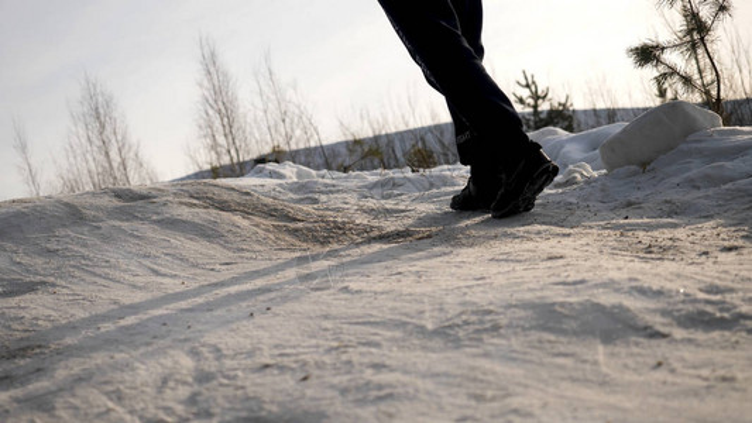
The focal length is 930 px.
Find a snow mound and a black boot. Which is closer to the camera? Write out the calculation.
Snow mound: at (655, 134), depth ≈ 364.6 cm
Black boot: at (524, 182), depth ≈ 292.2 cm
Depths: 292.2 < 364.6
Closer: black boot
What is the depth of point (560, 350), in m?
1.879
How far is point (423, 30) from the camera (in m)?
2.833
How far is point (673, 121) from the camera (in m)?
3.672
